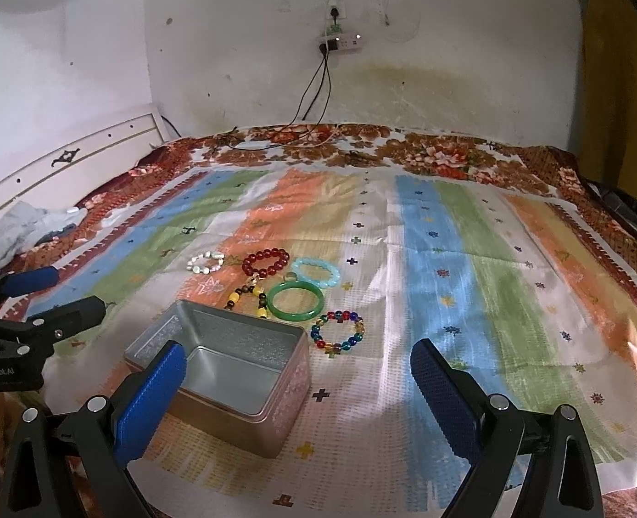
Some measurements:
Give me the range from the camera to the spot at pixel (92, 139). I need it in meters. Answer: 0.815 m
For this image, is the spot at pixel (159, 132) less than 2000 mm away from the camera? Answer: yes
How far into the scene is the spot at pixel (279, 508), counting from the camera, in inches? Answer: 5.6 in
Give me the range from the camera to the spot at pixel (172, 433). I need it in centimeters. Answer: 19.2 cm
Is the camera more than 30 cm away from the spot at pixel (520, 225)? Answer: yes
